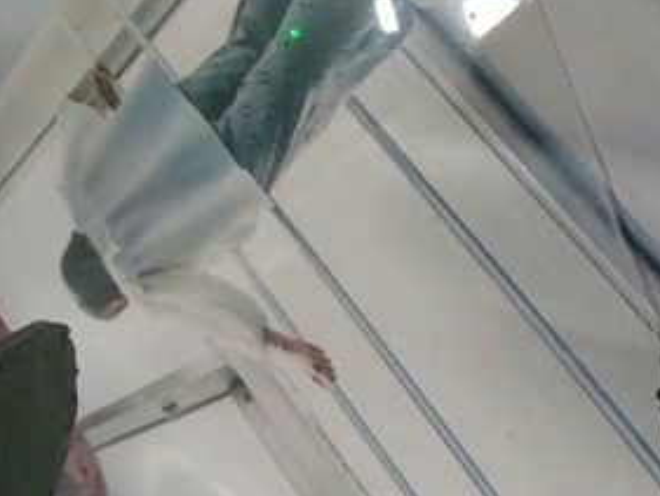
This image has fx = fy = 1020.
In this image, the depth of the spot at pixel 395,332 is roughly 19.4 cm.
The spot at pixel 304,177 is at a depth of 19.0 cm.
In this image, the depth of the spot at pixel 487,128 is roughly 15.2 cm.
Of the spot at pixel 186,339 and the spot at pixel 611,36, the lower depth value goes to the spot at pixel 611,36.
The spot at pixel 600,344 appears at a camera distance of 15.9 cm.
